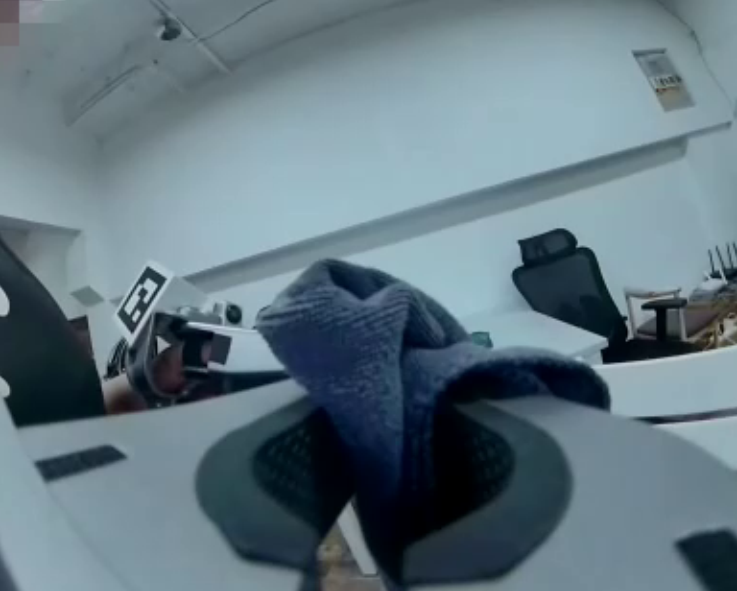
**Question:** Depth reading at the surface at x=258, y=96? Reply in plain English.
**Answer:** Depth: 1.75 metres.

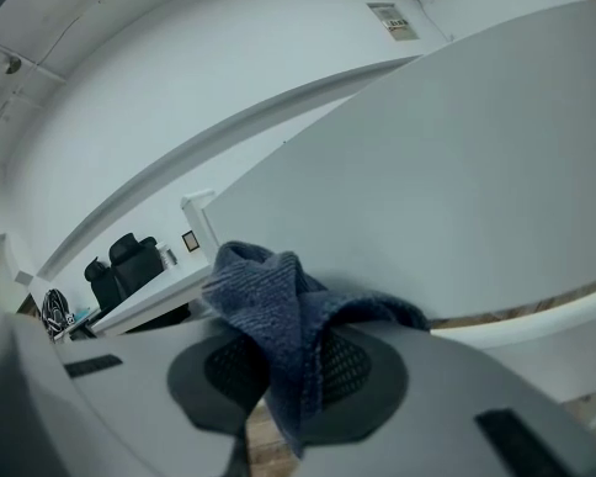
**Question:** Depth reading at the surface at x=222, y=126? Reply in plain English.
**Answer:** Depth: 1.17 metres.

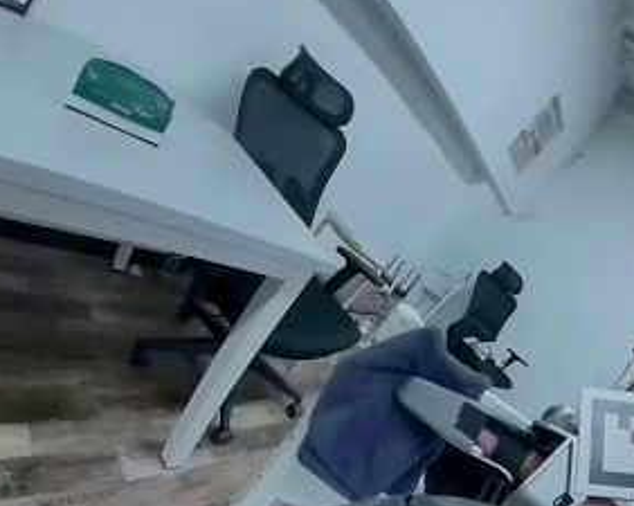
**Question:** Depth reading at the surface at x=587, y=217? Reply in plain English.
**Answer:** Depth: 2.29 metres.

